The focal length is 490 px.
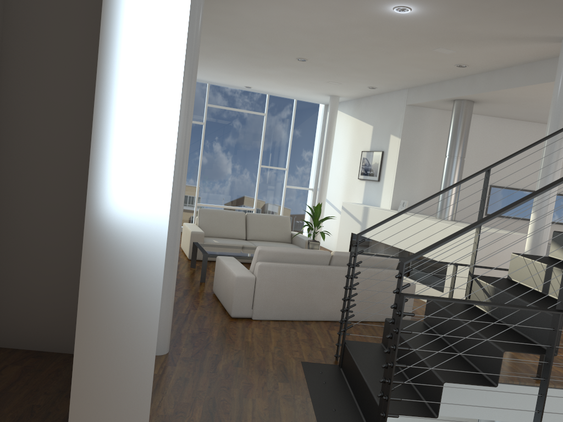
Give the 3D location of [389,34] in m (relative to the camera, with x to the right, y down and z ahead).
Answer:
(0.91, -1.59, 4.10)

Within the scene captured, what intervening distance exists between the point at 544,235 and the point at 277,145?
5.23m

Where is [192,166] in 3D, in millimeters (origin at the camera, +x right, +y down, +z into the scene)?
(-1444, -930, 7877)

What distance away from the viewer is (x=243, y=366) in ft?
9.38

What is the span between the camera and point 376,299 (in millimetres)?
4079

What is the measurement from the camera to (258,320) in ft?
12.3

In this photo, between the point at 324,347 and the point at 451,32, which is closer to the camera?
the point at 324,347

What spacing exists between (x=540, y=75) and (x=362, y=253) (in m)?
2.63

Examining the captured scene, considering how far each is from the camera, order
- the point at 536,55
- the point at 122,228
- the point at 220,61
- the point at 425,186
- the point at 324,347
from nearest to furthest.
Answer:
the point at 122,228 < the point at 324,347 < the point at 536,55 < the point at 220,61 < the point at 425,186

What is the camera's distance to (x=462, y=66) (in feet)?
15.7

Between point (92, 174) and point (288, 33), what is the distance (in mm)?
4003

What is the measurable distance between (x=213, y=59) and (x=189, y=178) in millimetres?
2424

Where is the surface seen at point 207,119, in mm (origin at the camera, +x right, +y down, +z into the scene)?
(-1192, -1682, 7859)

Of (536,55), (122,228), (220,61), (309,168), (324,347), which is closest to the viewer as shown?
(122,228)

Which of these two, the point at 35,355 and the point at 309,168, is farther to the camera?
the point at 309,168

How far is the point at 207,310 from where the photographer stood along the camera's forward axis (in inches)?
151

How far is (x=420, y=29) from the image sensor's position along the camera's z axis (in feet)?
12.7

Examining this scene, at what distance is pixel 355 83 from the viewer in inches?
249

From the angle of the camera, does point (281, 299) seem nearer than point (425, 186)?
Yes

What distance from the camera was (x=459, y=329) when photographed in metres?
2.57

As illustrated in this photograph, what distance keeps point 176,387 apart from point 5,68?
1.88 metres

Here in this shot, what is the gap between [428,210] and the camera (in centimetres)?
641

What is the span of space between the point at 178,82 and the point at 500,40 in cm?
383
